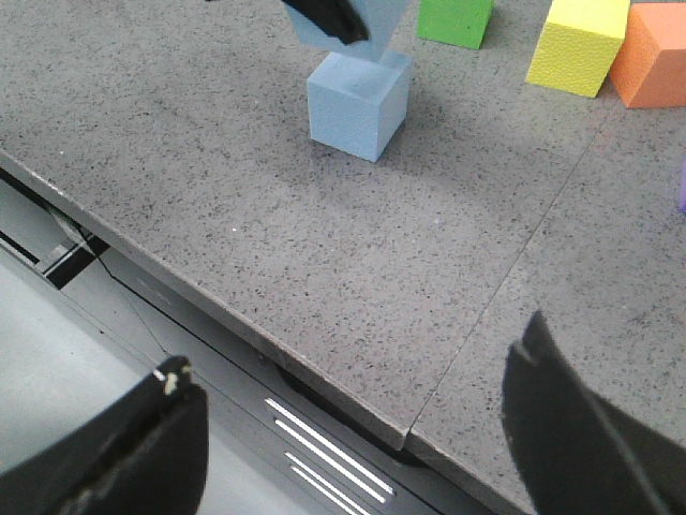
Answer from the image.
**Question:** How far do the arm's fingertips sit from the resting block at pixel (356, 96)?
**Answer:** 11.5 inches

